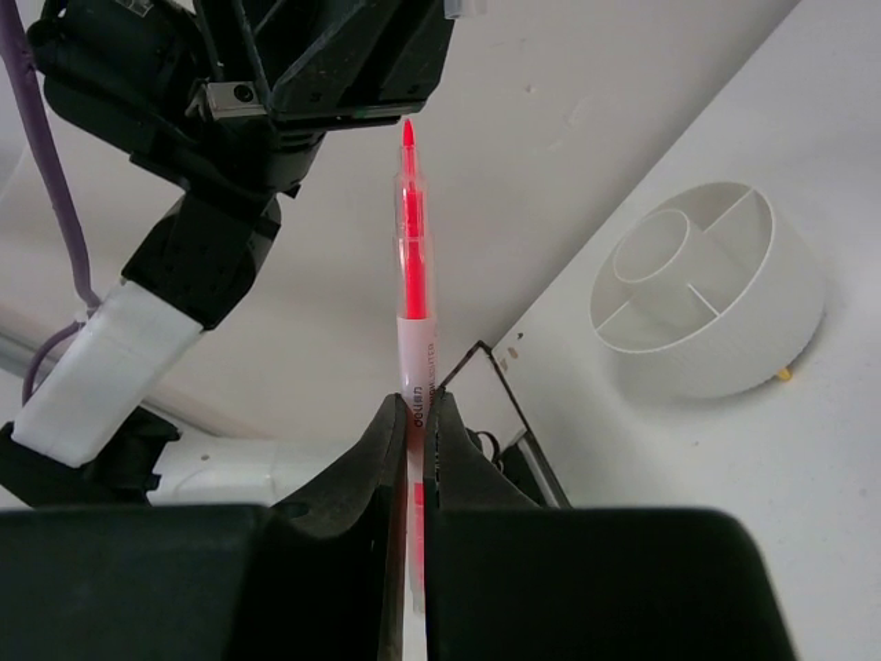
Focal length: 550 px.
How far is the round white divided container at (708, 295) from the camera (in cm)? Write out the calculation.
True span ≈ 14.0 cm
Opposite edges: (661, 206), (751, 385)
Span in pixels = √((751 - 661)² + (385 - 206)²) = 200 px
Depth = focal length × true span / span in pixels = 550 × 14.0 / 200 = 38.5 cm
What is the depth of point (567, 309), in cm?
63.1
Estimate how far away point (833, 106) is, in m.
0.471
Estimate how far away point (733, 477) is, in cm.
36.8
